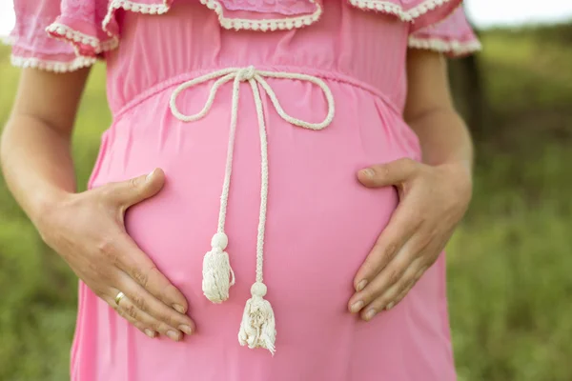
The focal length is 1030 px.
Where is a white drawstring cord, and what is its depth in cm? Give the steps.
Location: (218, 257)
Edges: (241, 343), (250, 66)
Size in the image = √((250 - 241)² + (343 - 66)²) = 277 px
Actual size ≈ 31.0 cm
Distance = focal length × actual size / size in the image = 1030 × 31.0 / 277 = 115.3 cm
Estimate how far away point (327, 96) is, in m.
1.260
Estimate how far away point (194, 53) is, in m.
1.261
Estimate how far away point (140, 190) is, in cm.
120.4
